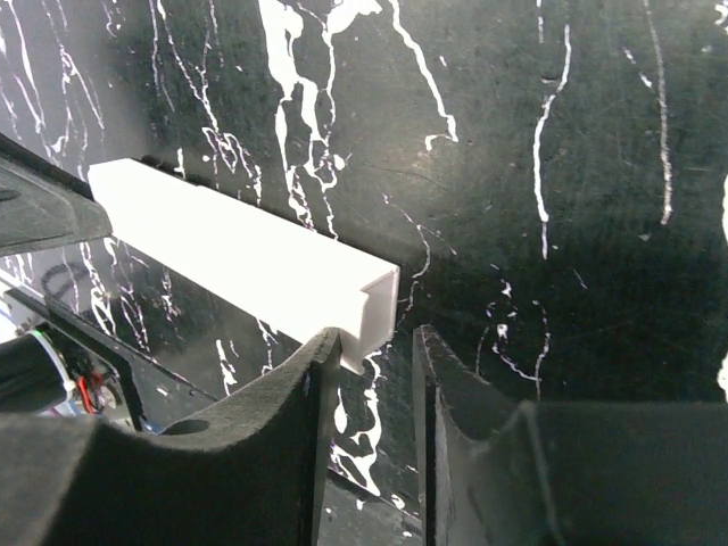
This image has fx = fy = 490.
- the point at (515,270) depth: 13.2 cm.
- the point at (501,270) depth: 13.5 cm.
- the point at (396,234) depth: 15.5 cm.
- the point at (339,487) depth: 23.6 cm.
- the point at (529,223) depth: 12.5 cm.
- the point at (251,52) depth: 16.6 cm.
- the point at (396,234)–the point at (515,270) distance: 4.0 cm.
